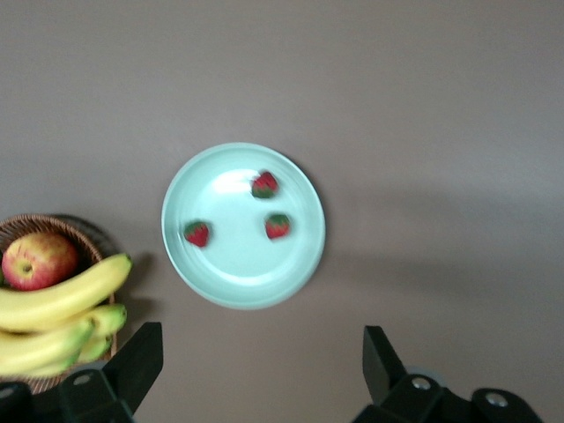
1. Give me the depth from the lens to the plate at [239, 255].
That's 0.434 m.
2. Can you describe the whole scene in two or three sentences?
Three strawberries sit on a round turquoise plate on a plain grayish surface. To the left, a wicker basket partly in view holds an apple and bananas. Black gripper fingers show at the bottom of the photo.
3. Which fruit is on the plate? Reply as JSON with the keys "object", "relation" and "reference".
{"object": "strawberries", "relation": "on", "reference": "plate"}
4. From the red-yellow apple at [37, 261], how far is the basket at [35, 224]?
Roughly 0.064 m in a straight line.
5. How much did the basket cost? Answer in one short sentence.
I can't tell the basket's price from a photo.
